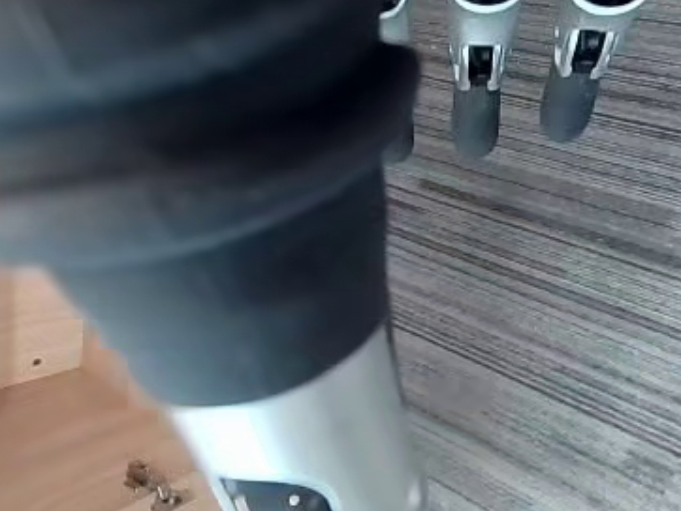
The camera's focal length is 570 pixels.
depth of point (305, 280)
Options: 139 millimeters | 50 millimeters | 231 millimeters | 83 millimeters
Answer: 50 millimeters
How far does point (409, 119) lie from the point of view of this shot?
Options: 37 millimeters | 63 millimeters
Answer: 63 millimeters
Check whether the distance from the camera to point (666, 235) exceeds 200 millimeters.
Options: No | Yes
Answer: Yes
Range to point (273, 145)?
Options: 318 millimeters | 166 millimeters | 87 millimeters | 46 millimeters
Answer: 46 millimeters
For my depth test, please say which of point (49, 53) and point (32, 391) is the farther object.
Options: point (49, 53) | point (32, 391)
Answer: point (32, 391)
